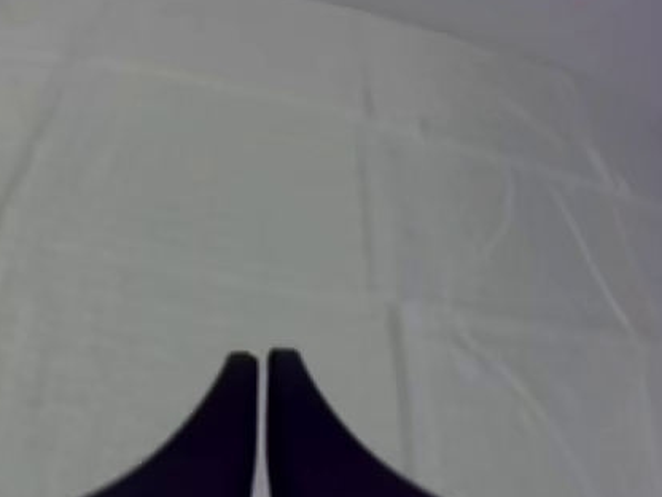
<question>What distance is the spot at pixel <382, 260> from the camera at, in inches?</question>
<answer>Somewhere near 15.1 inches.</answer>
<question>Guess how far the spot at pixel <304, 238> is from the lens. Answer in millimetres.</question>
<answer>Approximately 377 millimetres.</answer>
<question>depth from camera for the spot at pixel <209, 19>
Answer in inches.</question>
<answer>The spot at pixel <209, 19> sits about 20.5 inches away.</answer>
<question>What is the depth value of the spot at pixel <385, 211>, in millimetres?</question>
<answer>Around 416 millimetres.</answer>
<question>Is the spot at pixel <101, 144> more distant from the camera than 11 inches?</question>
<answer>Yep</answer>
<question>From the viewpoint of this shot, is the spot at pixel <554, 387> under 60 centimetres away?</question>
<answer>Yep</answer>
